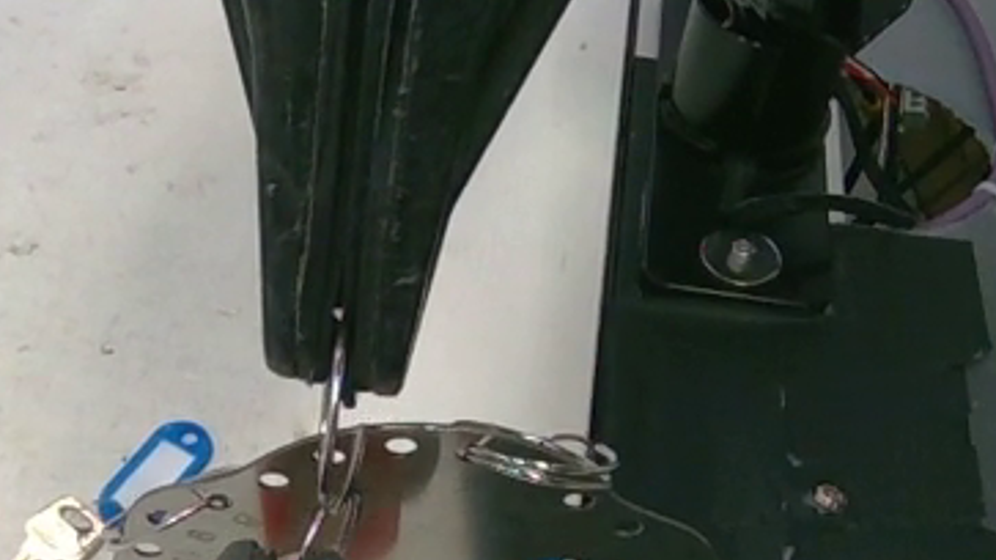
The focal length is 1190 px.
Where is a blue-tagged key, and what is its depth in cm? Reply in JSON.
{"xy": [185, 435], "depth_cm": 41.3}
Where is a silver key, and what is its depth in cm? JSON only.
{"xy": [64, 528], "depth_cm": 39.2}
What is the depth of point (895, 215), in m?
0.464
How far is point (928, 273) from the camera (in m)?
0.449
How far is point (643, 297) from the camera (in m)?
0.444
